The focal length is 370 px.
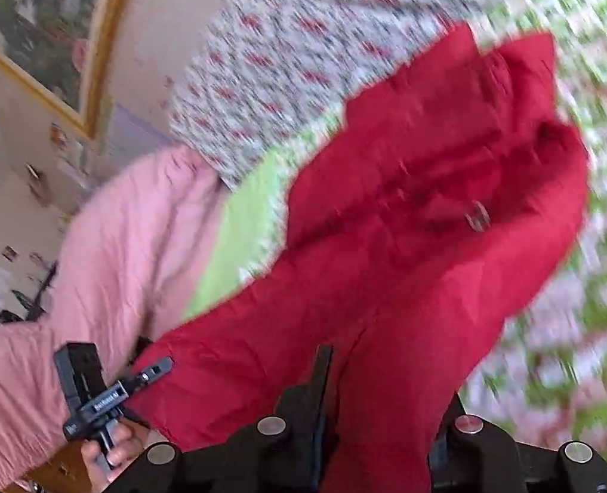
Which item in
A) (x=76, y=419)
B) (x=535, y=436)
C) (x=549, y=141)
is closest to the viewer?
(x=535, y=436)

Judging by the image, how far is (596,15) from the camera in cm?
28.0

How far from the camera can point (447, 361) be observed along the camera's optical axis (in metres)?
0.093

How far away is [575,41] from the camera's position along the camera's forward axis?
0.296 metres

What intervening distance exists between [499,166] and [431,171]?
7.7cm

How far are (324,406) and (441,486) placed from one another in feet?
0.122

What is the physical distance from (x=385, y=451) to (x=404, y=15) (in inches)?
25.57

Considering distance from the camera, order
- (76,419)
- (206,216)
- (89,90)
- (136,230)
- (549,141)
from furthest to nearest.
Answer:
1. (89,90)
2. (206,216)
3. (136,230)
4. (76,419)
5. (549,141)

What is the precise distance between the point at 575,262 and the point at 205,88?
2.807ft

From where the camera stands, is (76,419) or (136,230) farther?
(136,230)

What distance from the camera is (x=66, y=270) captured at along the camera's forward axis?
88.6 cm

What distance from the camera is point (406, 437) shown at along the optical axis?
7.4 cm

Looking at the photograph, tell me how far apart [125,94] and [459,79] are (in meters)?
1.380

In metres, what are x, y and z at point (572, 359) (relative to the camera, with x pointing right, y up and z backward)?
(0.153, -0.066, -0.162)

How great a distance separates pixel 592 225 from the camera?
197mm

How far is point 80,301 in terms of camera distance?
31.46 inches

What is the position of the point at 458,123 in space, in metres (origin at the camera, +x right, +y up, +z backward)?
(0.149, 0.124, -0.325)

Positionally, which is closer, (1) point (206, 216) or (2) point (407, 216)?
(2) point (407, 216)

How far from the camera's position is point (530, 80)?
0.285m

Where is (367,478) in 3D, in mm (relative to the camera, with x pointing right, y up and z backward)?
(12, -51, -68)

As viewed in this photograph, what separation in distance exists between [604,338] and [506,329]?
7.4 centimetres

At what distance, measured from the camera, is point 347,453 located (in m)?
0.076
